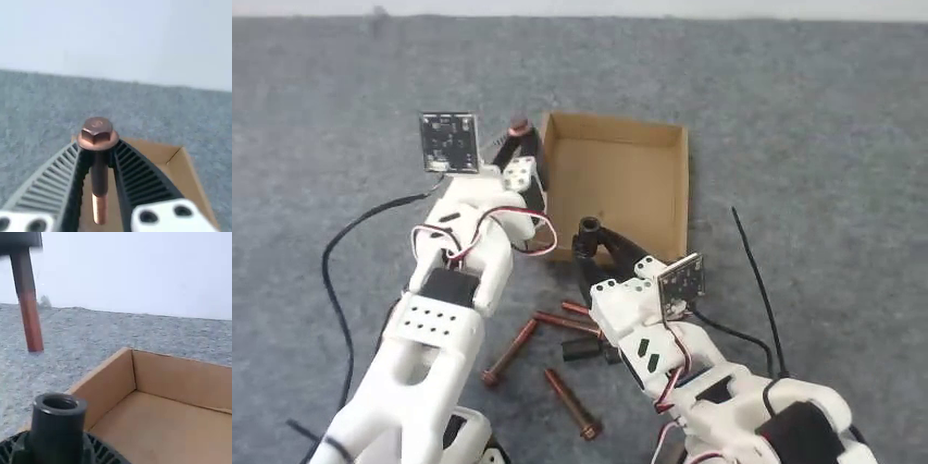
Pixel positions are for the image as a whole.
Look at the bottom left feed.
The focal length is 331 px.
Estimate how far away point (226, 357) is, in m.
0.314
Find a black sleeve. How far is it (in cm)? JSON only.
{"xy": [55, 449], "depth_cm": 10.8}
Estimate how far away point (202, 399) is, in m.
0.250
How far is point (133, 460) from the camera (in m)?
0.215
